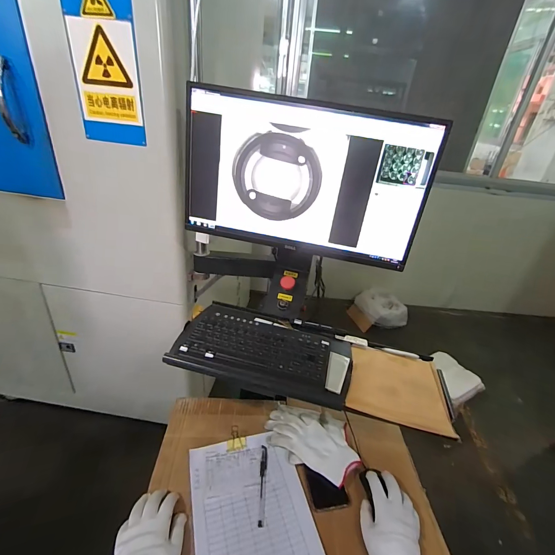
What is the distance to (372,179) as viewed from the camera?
64.9 centimetres

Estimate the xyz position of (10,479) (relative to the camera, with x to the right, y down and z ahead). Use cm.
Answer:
(-107.8, 81.8, 125.4)

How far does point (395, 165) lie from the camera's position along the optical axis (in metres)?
0.630

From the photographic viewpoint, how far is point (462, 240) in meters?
2.289

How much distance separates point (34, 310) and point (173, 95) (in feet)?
2.834

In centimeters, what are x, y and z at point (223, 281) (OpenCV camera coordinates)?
(-27.6, 2.0, 156.0)

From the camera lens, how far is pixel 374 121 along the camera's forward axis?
605 millimetres

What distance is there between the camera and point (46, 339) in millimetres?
1101

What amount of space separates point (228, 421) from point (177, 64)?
832 mm

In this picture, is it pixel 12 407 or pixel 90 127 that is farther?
pixel 12 407

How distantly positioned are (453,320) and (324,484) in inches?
71.61

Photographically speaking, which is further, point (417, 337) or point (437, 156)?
point (417, 337)

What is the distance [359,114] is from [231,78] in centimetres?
80.9

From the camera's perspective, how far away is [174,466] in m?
0.633

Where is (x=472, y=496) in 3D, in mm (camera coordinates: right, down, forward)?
(802, 899, 1227)

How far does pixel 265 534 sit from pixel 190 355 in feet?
1.141

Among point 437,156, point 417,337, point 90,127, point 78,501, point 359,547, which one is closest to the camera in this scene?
point 359,547

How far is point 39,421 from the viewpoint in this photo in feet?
4.466

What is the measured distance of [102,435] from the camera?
1375 millimetres

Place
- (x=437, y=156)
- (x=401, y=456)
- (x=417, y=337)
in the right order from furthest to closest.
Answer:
(x=417, y=337), (x=401, y=456), (x=437, y=156)

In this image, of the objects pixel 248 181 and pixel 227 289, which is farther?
pixel 227 289

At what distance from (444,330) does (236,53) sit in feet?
6.607

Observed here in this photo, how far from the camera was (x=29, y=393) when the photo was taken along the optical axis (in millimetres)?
1216
